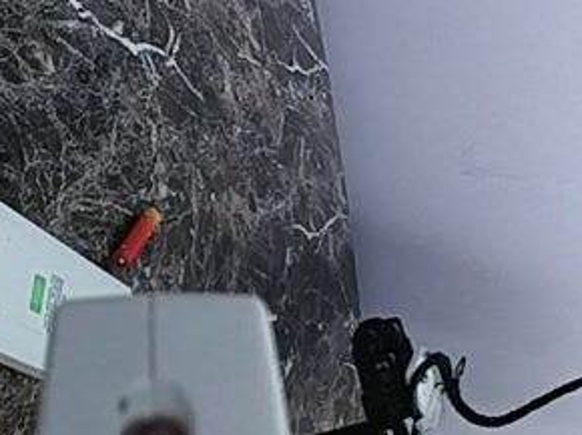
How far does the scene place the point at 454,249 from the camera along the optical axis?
0.819m

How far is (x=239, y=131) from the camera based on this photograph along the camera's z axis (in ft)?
1.677

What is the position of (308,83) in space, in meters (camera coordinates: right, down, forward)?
(0.019, -0.139, 0.708)

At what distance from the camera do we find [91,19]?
0.343 meters

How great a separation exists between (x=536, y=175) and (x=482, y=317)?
7.04 inches

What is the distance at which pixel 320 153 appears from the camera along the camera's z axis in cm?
71.3

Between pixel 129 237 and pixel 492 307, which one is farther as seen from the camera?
pixel 492 307

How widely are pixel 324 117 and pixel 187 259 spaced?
1.225 ft

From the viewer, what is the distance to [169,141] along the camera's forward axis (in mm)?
406

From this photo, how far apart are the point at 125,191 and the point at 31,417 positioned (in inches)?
5.33

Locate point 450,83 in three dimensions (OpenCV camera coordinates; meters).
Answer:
(0.199, -0.163, 0.827)

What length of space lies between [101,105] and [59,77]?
0.036 m

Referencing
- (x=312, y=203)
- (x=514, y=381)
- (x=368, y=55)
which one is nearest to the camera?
(x=312, y=203)

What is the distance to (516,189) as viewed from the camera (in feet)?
2.620

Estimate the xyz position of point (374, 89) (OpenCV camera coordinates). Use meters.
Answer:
(0.107, -0.160, 0.857)

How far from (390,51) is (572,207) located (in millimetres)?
295

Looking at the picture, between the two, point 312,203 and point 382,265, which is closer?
point 312,203

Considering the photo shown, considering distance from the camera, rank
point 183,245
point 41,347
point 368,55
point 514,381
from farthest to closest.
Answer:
point 368,55 → point 514,381 → point 183,245 → point 41,347

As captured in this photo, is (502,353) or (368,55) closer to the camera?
(502,353)

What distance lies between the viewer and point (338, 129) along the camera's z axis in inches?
33.56

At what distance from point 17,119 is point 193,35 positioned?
20.9 cm

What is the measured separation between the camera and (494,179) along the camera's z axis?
807 mm

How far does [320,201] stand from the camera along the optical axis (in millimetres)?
681
